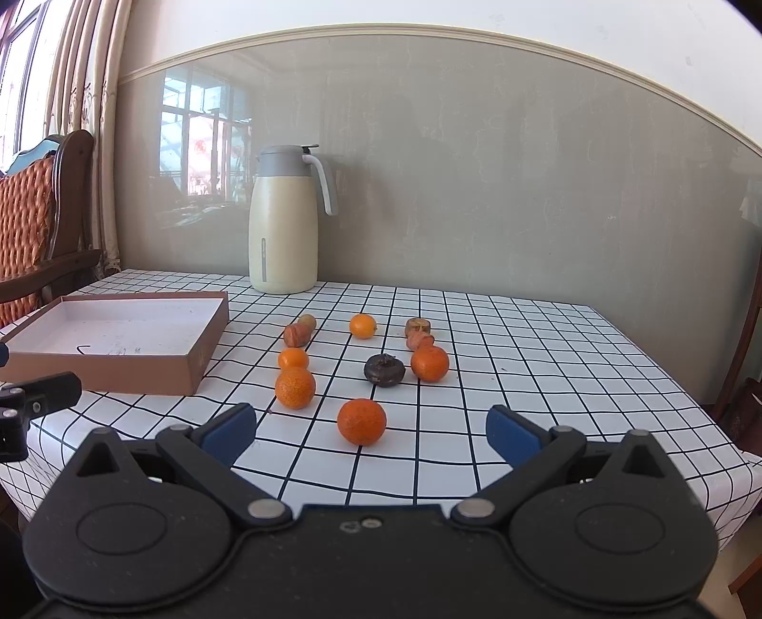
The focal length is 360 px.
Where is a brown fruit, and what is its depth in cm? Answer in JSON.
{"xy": [416, 323], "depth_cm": 48.1}
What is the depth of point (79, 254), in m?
0.650
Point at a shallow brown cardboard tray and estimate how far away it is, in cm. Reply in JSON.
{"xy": [160, 374], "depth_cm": 30.8}
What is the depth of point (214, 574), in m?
0.039
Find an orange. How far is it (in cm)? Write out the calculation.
Pixel: (361, 422)
Edges: (339, 410), (383, 432)
Size in the image = sqrt((383 - 339)^2 + (432 - 410)^2) = 49 px
Physical size: about 3.9 cm
Depth = focal length * physical size / size in the image = 360 * 3.9 / 49 = 28.7 cm
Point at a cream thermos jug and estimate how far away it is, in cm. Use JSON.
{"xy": [284, 201], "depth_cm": 57.8}
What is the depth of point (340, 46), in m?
0.573
